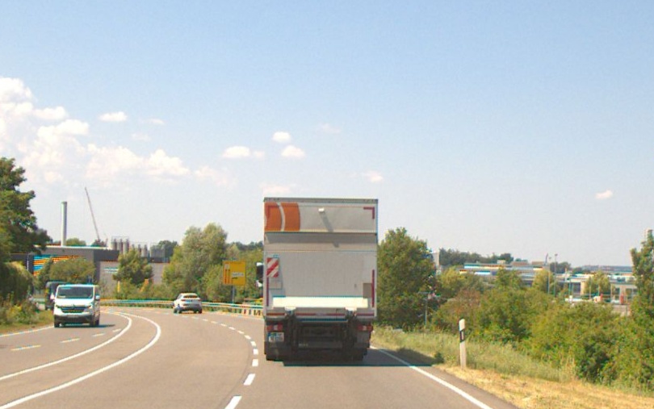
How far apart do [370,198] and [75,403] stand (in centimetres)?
1171

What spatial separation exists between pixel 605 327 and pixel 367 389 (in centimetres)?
3755

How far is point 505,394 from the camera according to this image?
19.5 metres

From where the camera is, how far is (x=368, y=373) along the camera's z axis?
24.9 m

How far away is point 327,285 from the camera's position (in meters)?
28.4

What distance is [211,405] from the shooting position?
58.1 feet

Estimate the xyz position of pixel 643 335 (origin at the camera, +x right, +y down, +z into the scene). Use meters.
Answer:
(11.45, 4.51, 46.51)

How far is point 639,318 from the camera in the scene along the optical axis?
47.0 metres

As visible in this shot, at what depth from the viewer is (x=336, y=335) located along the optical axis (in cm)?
2903

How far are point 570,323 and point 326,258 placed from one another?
112ft

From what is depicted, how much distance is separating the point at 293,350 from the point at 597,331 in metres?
28.6

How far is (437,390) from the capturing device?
67.3ft

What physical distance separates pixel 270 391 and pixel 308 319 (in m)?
12.2

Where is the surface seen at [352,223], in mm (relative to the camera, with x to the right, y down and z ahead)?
(563, 409, 28585)

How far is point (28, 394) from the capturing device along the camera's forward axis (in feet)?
64.8

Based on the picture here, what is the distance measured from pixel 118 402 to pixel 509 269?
2263 inches

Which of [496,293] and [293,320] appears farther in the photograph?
[496,293]

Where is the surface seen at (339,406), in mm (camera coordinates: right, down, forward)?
(173, 2613, 17587)

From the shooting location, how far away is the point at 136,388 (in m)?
20.6
